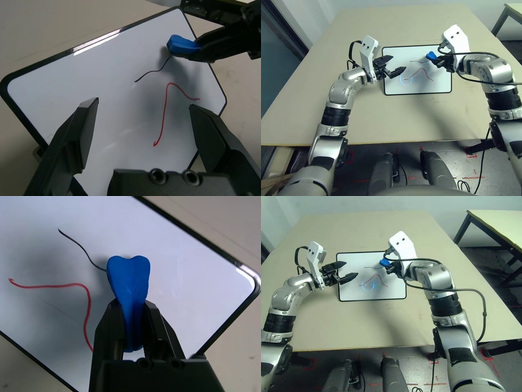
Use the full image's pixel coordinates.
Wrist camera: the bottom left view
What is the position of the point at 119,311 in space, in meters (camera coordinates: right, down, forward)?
(-0.006, 0.011, 0.102)

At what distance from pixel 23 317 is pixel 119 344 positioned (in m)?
0.15

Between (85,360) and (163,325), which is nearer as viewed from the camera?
(163,325)

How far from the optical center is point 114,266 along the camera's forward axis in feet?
0.38

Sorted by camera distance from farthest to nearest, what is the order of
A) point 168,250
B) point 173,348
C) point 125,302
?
point 168,250
point 125,302
point 173,348

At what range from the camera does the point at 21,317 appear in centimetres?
18.1

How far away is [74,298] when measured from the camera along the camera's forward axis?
0.17 meters

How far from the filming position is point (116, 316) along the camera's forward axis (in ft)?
0.32

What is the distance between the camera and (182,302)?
6.51 inches

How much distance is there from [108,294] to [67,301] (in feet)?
0.15

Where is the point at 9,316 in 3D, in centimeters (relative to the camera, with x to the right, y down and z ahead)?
(-13.6, 2.6, 18.2)

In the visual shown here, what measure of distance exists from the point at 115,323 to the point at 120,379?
37 mm

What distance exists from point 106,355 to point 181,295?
4.53 inches

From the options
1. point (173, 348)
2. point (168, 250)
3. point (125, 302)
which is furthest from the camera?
point (168, 250)

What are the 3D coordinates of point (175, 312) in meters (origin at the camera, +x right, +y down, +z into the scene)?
(0.049, 0.020, 0.167)

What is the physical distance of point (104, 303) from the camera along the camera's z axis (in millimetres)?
175

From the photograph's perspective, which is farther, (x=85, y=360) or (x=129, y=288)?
(x=85, y=360)

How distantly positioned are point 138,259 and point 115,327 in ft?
0.18

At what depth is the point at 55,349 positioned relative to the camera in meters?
0.18

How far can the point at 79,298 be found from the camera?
0.17m

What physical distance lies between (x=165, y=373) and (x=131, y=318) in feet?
0.19

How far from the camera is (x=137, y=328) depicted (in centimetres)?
11.5

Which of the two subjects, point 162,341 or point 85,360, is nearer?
point 162,341
